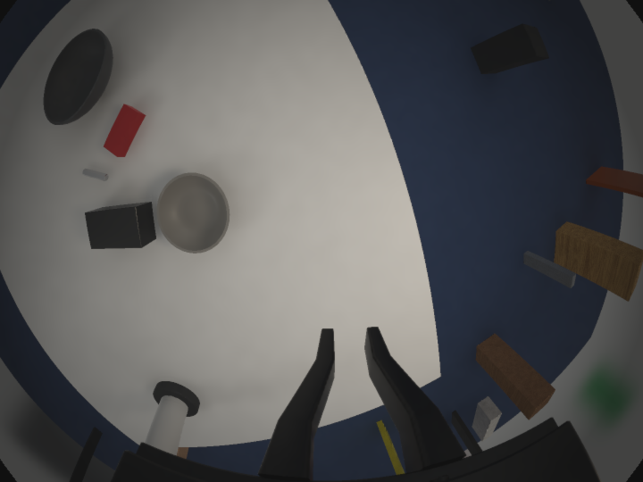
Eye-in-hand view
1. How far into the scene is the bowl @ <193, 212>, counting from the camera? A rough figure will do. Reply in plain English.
Seen from the camera, the bowl @ <193, 212> lies at a depth of 10 in.
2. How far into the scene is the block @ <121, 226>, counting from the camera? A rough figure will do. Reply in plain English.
Seen from the camera, the block @ <121, 226> lies at a depth of 8 in.
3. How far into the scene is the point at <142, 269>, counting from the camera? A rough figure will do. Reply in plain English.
Seen from the camera, the point at <142, 269> lies at a depth of 10 in.
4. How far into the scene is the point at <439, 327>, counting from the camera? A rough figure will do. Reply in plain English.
Seen from the camera, the point at <439, 327> lies at a depth of 47 in.
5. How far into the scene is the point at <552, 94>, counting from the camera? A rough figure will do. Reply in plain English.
Seen from the camera, the point at <552, 94> lies at a depth of 34 in.
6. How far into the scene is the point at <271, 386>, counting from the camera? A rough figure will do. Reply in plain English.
Seen from the camera, the point at <271, 386> lies at a depth of 13 in.
